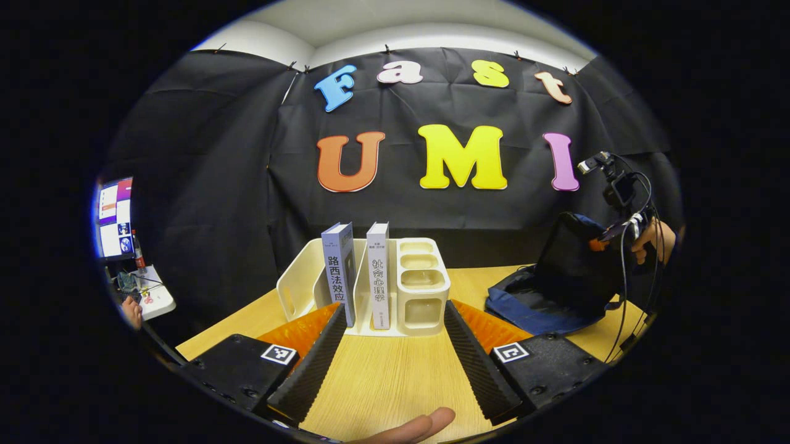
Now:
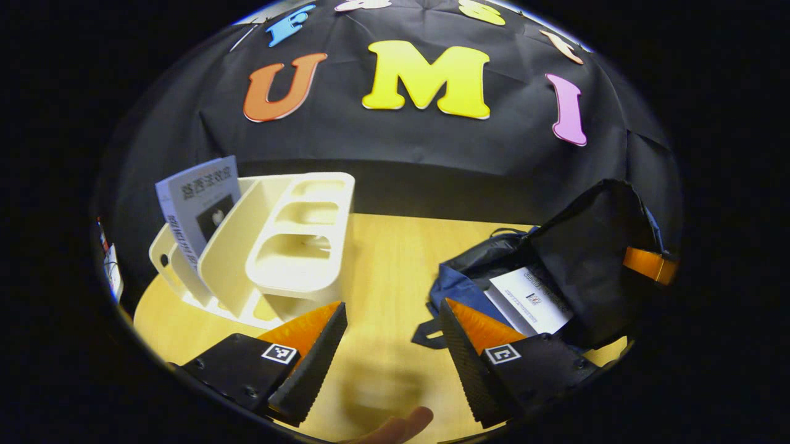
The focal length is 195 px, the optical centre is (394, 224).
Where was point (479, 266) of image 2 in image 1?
[512, 287]
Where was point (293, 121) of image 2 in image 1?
[365, 194]
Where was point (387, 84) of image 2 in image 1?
[436, 167]
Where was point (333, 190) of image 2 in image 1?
[420, 248]
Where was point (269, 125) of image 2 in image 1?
[344, 195]
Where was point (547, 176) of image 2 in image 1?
[553, 222]
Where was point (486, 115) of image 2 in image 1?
[505, 185]
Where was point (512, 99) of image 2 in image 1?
[521, 167]
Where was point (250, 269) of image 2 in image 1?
[403, 289]
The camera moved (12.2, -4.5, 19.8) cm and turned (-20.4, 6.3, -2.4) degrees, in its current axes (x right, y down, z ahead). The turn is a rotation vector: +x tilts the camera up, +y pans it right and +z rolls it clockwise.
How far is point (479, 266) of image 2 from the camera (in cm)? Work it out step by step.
In image 1: (512, 287)
Lens distortion: too large to triangulate
Estimated depth ≈ 32.2 cm
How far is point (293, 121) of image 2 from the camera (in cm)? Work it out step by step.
In image 1: (365, 194)
Lens distortion: too large to triangulate
Estimated depth ≈ 44.7 cm
